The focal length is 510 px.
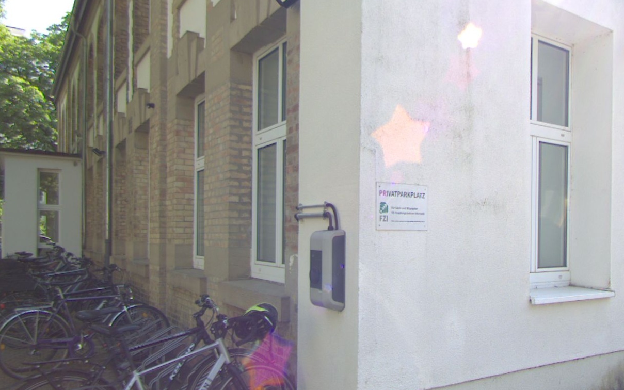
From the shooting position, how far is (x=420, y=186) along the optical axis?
10.8ft

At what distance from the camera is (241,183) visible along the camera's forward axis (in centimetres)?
542

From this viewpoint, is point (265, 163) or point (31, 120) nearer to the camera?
point (265, 163)

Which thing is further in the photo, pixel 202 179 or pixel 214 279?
pixel 202 179

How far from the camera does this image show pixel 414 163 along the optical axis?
10.7 ft

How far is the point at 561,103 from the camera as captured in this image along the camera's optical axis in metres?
4.68

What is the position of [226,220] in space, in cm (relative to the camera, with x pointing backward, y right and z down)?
(-533, -88, 25)

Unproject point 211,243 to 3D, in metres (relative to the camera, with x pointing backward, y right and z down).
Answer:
(-5.56, -1.08, 0.51)

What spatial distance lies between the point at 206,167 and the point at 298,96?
7.72 feet

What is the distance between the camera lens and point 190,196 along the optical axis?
284 inches

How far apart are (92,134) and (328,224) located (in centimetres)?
1164

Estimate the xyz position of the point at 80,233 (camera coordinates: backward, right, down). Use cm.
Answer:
(-1583, -689, 114)

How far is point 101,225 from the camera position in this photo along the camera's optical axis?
1176cm

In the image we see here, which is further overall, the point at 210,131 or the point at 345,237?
the point at 210,131

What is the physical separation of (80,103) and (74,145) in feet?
9.46

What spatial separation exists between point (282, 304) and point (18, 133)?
32.6 metres

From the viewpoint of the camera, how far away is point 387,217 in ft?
10.3

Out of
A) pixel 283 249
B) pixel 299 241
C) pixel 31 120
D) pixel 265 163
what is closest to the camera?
pixel 299 241

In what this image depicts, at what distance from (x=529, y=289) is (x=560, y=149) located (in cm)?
137

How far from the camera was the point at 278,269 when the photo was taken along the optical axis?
13.8 ft

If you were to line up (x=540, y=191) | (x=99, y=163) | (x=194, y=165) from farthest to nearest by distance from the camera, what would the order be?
1. (x=99, y=163)
2. (x=194, y=165)
3. (x=540, y=191)

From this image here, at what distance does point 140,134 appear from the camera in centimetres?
981

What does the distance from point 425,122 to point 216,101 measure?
9.18 feet
